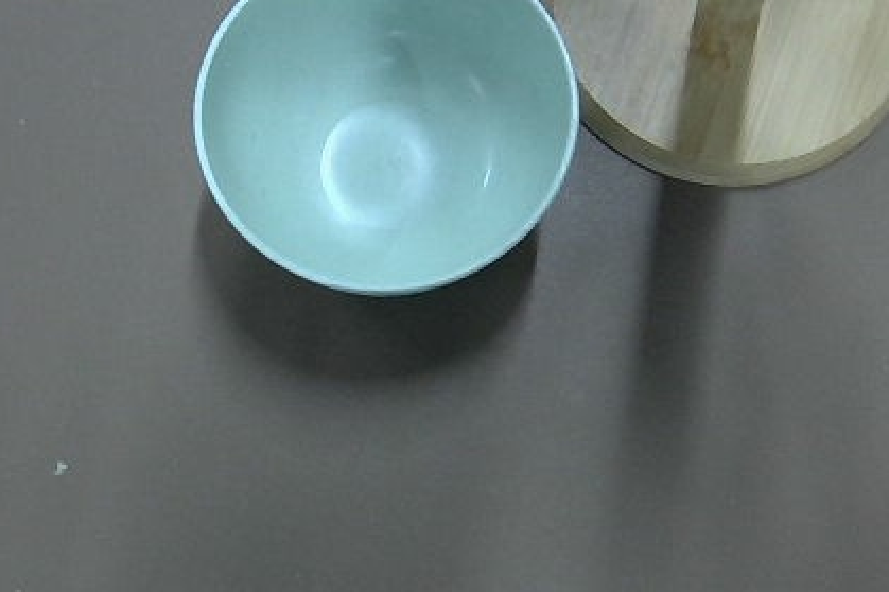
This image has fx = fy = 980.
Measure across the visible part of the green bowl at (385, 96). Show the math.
Real size ≈ 13.2 cm
Edges: (220, 30), (552, 196)
Size in the image = √((552 − 220)² + (196 − 30)²) = 371 px
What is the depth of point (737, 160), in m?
0.375
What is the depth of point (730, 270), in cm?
37.8
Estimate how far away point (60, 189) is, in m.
0.403
